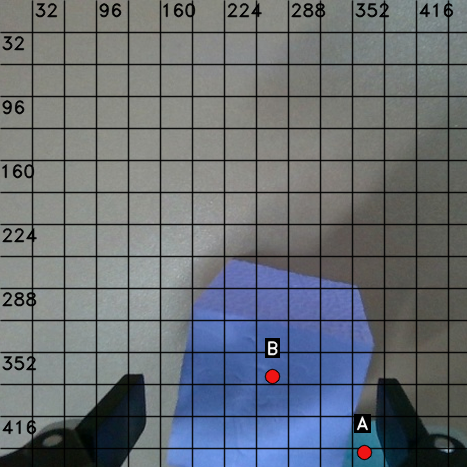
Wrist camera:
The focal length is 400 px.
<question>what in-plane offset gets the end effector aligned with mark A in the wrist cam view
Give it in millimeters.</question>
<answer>45 mm to the right and 27 mm down in the end effector's frame.</answer>
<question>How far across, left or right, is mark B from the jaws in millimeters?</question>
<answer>Looks like 6 mm to the right.</answer>
